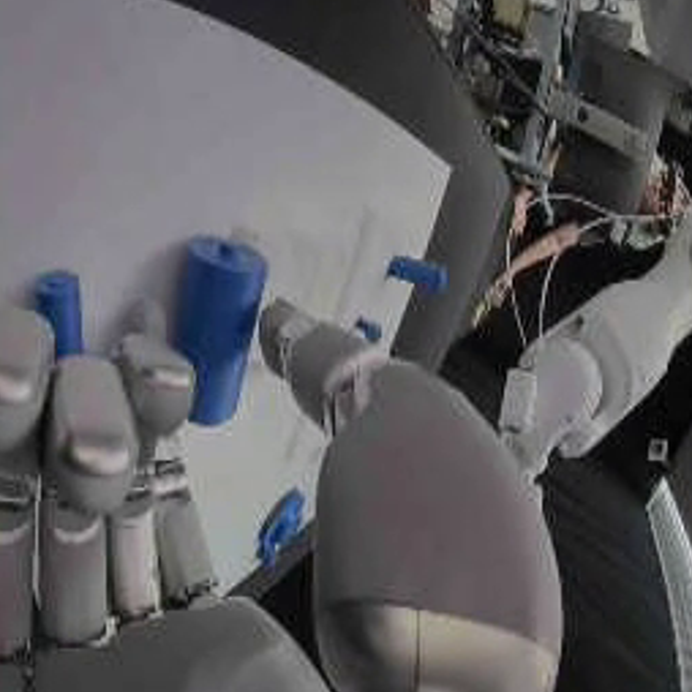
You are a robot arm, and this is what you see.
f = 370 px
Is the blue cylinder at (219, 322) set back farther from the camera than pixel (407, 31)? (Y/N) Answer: N.
